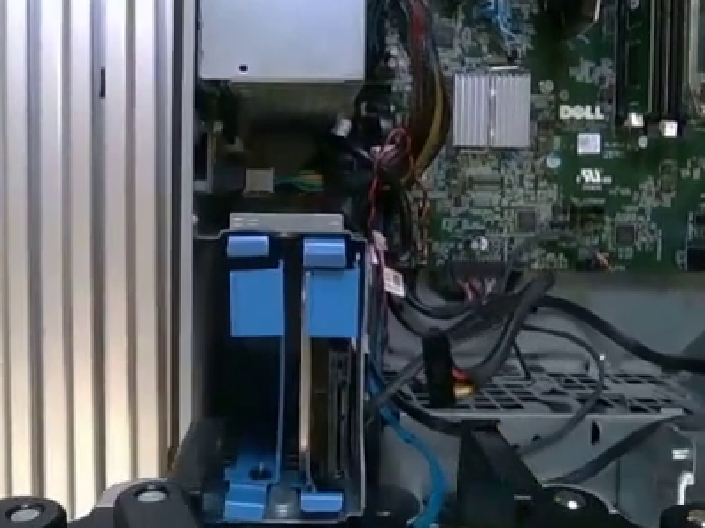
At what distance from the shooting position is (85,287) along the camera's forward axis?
0.413 m

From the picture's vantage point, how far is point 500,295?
0.419m

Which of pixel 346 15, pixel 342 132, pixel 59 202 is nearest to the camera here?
pixel 346 15

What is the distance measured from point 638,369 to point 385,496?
0.193 metres

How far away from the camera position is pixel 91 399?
417mm

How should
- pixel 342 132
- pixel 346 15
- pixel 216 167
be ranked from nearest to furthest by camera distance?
1. pixel 346 15
2. pixel 216 167
3. pixel 342 132

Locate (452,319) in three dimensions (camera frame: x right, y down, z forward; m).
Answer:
(0.057, 0.032, 0.420)

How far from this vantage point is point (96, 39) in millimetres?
405

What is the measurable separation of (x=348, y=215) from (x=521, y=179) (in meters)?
0.120

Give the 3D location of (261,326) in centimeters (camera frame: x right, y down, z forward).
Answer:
(-3.6, 2.4, 27.4)

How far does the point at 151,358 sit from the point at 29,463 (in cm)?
9.8

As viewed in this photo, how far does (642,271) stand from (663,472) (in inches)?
6.44

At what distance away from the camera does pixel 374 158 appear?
0.342 m

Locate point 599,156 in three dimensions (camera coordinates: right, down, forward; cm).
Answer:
(14.3, -6.3, 42.2)

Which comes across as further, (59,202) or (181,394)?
(59,202)

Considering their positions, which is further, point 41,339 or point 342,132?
point 41,339

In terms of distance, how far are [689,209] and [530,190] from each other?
0.097 meters

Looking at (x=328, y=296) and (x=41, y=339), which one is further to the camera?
(x=41, y=339)

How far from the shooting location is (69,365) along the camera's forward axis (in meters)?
0.415

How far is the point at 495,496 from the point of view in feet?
0.410

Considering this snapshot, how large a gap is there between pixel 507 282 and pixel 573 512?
0.321 metres

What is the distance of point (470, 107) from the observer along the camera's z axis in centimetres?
40.4

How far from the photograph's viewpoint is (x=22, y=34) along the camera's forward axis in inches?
15.62
